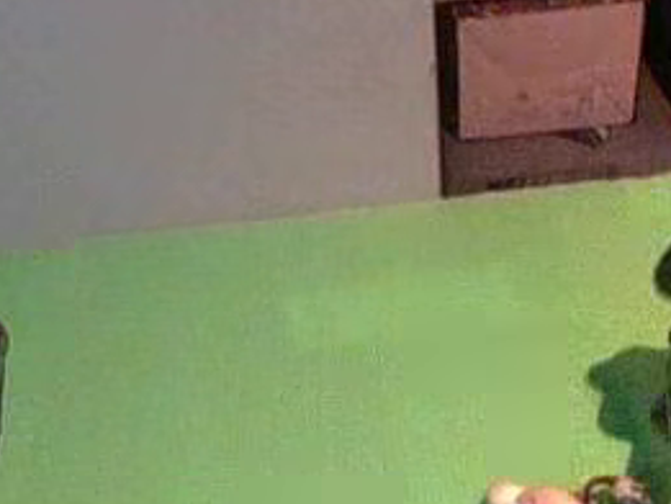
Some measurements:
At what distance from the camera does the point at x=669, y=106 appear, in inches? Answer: about 42.9 in
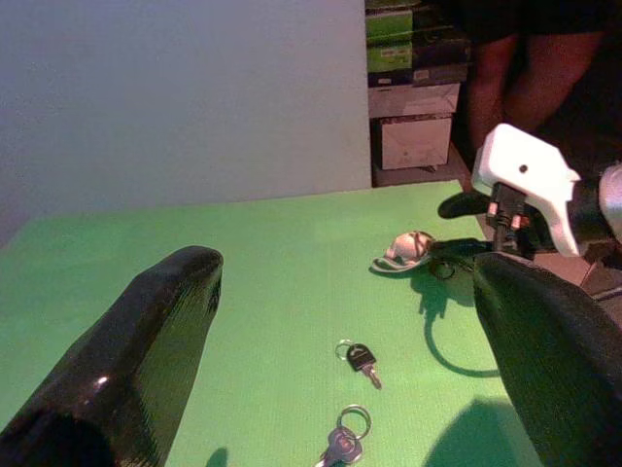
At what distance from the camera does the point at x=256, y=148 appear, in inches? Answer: about 18.9 in
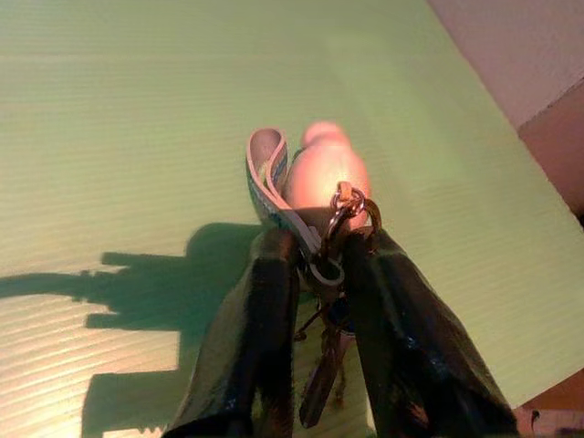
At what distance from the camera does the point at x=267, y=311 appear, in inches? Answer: about 2.6 in
